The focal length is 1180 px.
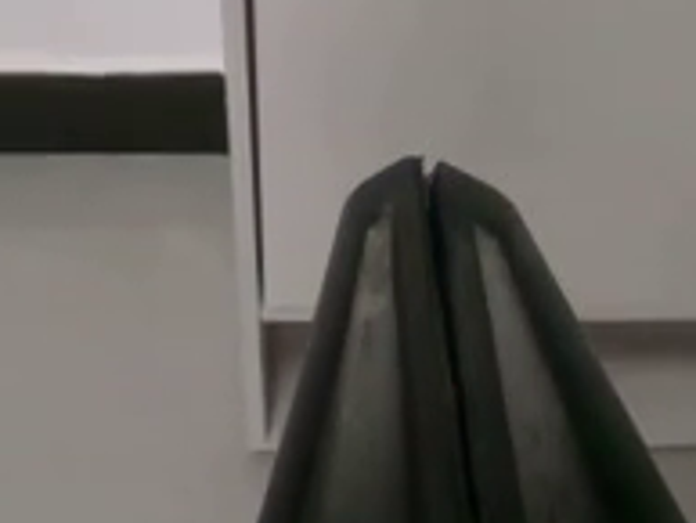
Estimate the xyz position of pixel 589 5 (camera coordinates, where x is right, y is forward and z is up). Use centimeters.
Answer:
(8.9, 43.4, 9.5)

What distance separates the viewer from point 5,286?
69.4 cm

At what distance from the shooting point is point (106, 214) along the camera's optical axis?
2.389 ft

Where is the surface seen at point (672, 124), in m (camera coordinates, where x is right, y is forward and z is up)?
(0.131, 0.480, 0.056)

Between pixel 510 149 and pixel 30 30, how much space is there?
0.347 metres

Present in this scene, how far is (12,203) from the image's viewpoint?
2.399ft

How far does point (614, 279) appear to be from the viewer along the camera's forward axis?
549 mm

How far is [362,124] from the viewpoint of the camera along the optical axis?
1.533 feet

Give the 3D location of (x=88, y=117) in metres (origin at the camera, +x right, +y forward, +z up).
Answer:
(-0.165, 0.738, 0.091)

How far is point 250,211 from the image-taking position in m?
0.493

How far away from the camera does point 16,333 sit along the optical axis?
0.676 meters

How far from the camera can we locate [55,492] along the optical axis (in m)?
0.615

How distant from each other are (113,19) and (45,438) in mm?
249

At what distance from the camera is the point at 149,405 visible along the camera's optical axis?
0.651 metres
